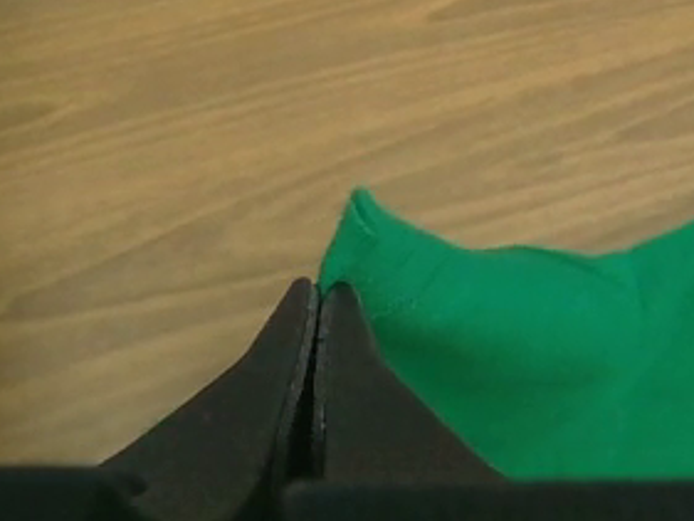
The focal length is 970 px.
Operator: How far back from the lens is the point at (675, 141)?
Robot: 0.374 meters or so.
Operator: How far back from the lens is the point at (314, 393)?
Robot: 0.102 meters or so.
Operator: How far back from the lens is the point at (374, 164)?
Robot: 0.357 meters or so.
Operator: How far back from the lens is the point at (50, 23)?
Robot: 0.363 meters or so.
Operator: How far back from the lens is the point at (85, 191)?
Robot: 0.341 meters or so.
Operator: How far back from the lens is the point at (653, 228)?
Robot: 0.360 meters or so.
